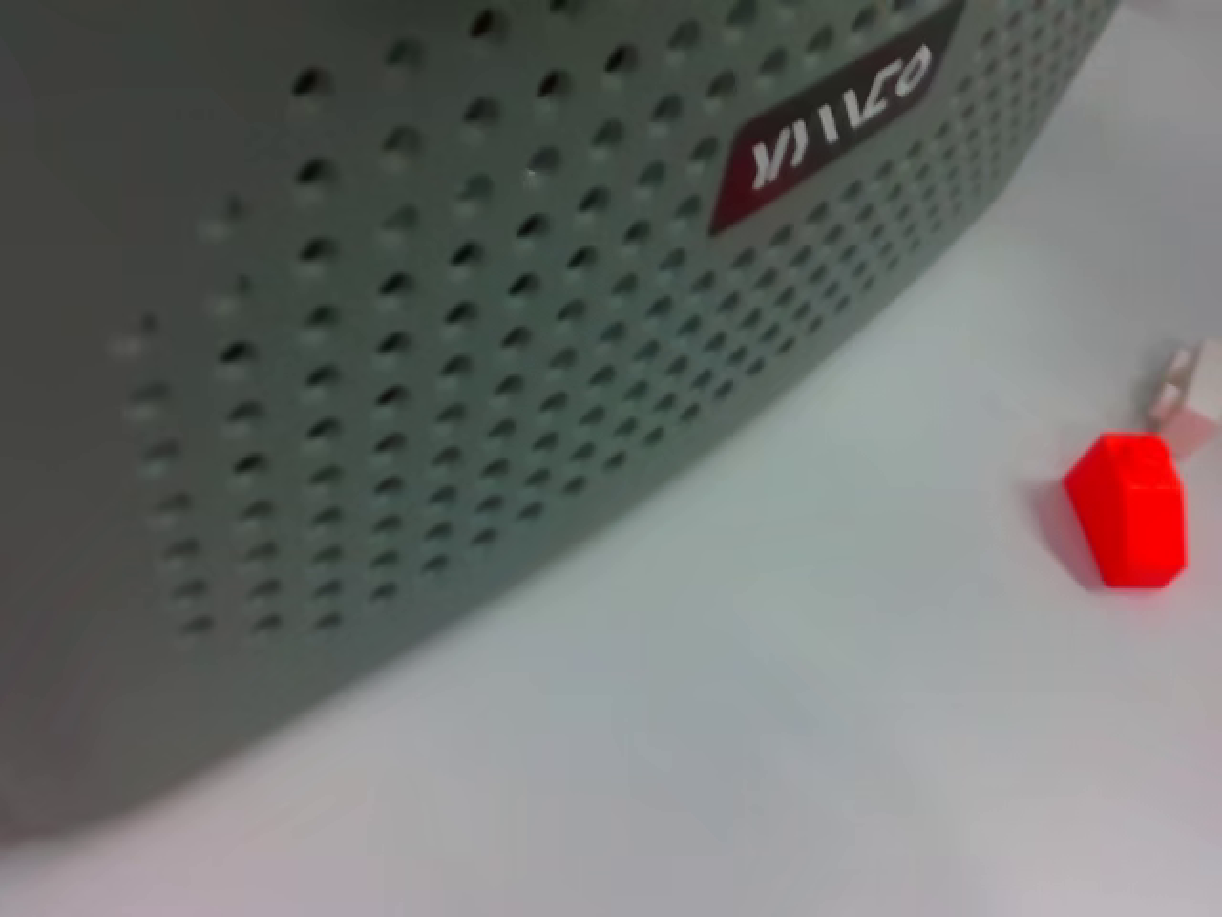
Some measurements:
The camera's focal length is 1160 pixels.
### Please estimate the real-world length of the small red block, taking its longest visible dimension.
3.8 cm

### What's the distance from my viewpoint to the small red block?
27.1 cm

